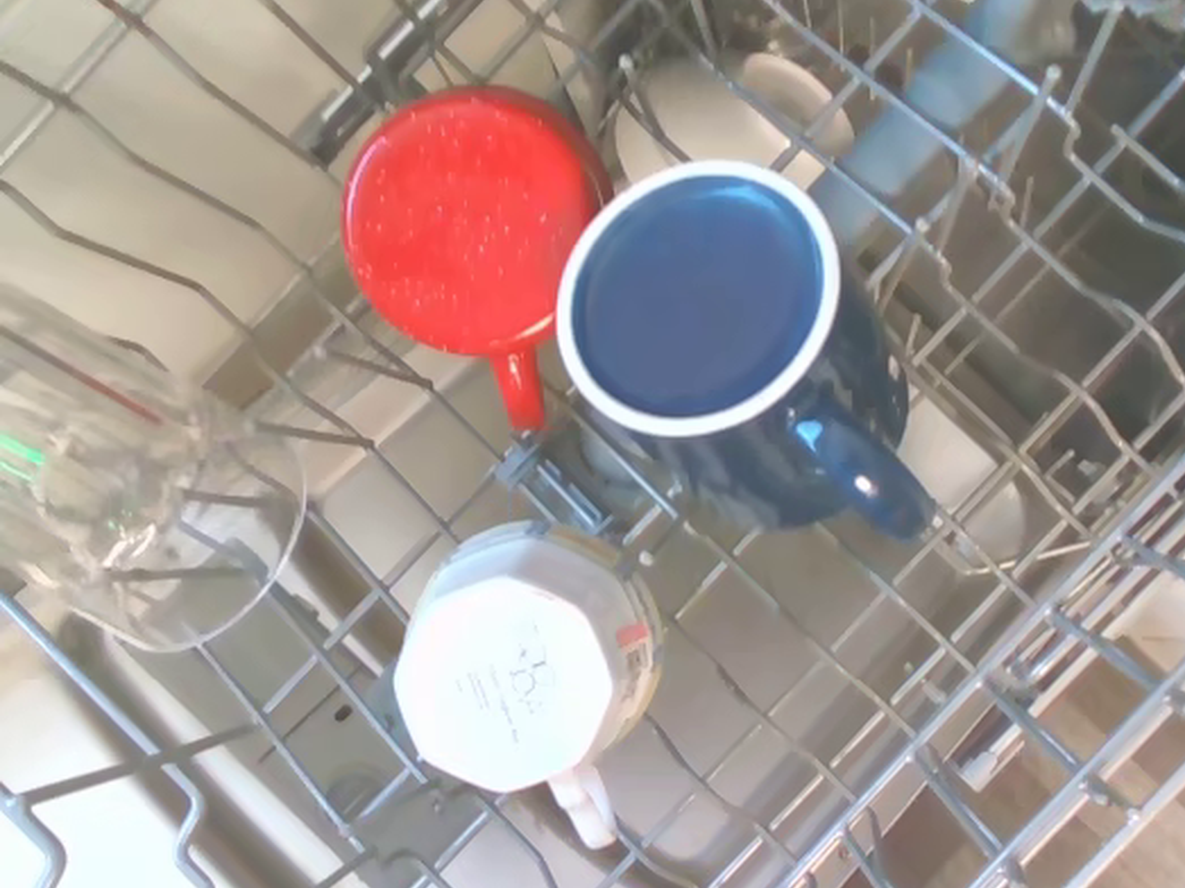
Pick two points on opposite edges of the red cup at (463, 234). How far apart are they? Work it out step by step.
Physical size ≈ 8.3 cm
Edges: (431, 347), (507, 86)
Size in pixels = √((507 - 431)² + (347 - 86)²) = 272 px
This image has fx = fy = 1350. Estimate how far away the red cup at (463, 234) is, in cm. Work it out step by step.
Depth = focal length · physical size / size in pixels = 1350 · 8.3 / 272 = 41.2 cm
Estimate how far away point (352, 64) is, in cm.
50.6
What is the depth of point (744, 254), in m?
0.382
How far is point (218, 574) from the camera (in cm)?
44.9
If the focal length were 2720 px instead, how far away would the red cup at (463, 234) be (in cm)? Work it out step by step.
Depth = focal length · physical size / size in pixels = 2720 · 8.3 / 272 = 83.0 cm
